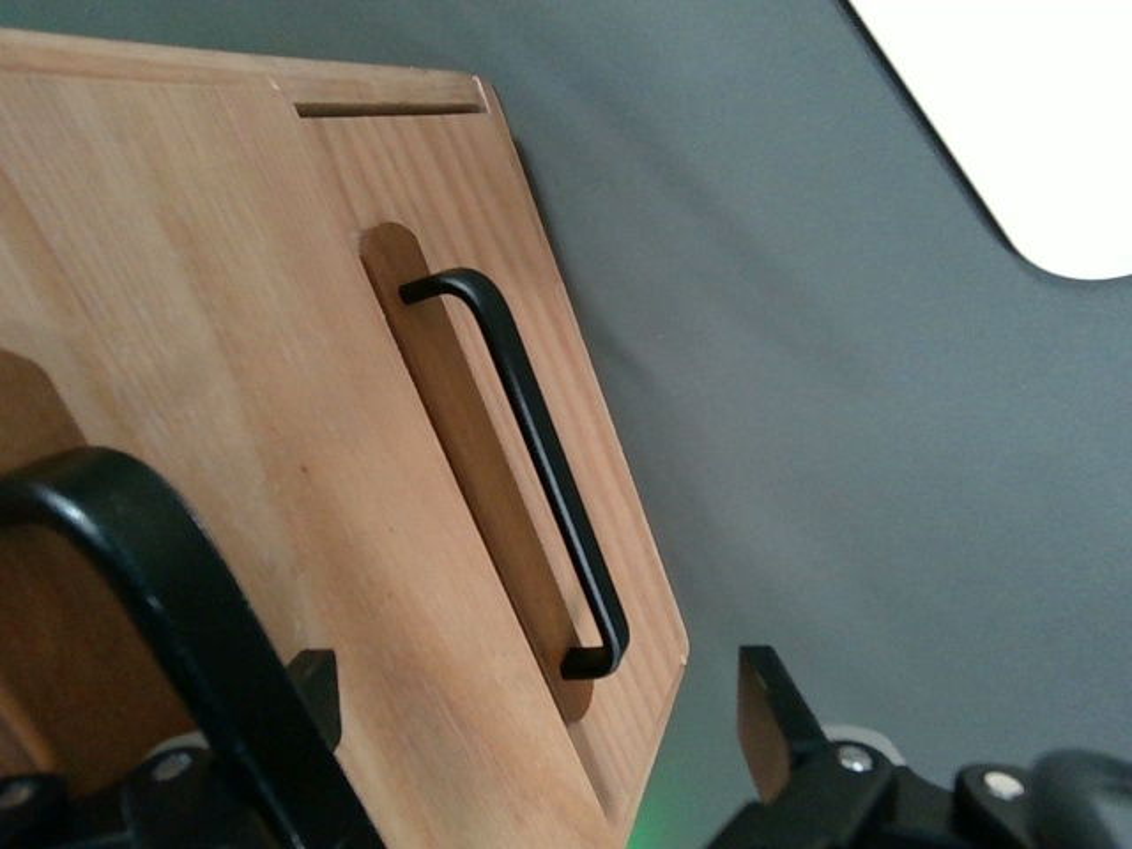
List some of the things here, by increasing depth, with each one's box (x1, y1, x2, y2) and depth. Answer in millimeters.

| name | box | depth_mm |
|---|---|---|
| wooden cabinet | [0, 34, 686, 847] | 157 |
| white board | [851, 0, 1132, 279] | 251 |

